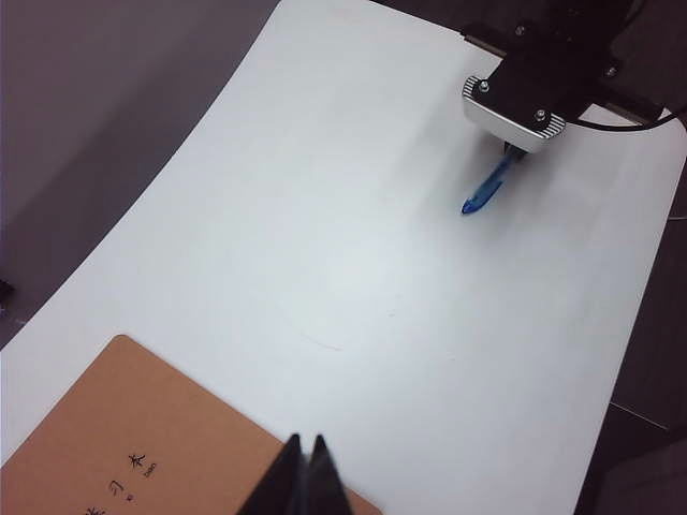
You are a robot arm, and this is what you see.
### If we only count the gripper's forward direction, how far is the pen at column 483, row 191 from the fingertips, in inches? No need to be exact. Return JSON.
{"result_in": 14}

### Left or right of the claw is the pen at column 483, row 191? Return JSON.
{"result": "right"}

